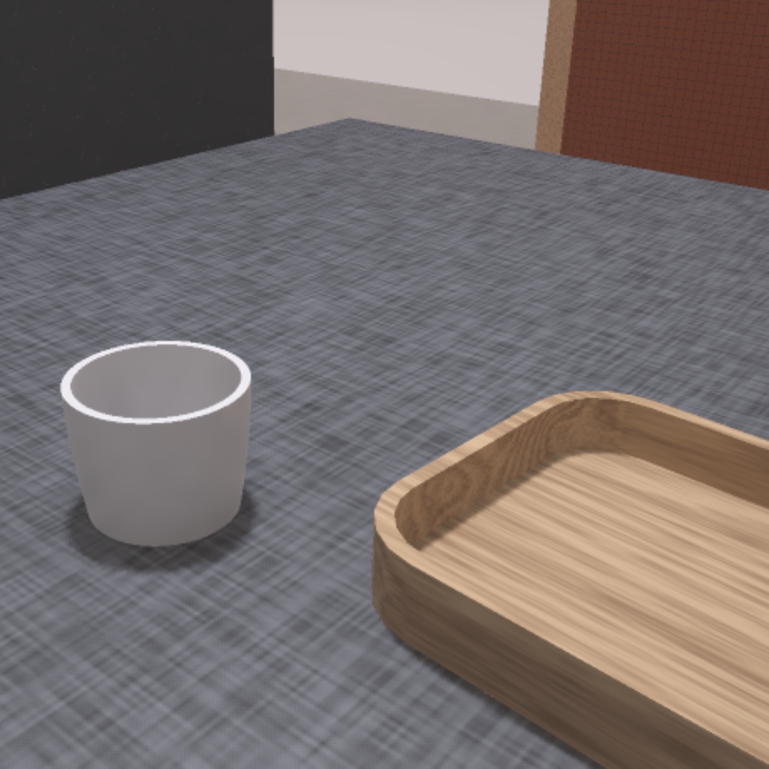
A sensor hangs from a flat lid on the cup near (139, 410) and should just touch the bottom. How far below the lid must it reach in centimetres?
approximately 4.4 centimetres
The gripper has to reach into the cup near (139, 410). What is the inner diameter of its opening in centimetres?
approximately 5.9 centimetres
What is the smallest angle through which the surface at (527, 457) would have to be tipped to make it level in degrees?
approximately 89°
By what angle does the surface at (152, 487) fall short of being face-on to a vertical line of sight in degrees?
approximately 85°
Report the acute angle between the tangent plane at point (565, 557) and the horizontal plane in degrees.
approximately 0°
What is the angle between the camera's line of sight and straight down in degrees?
approximately 64°
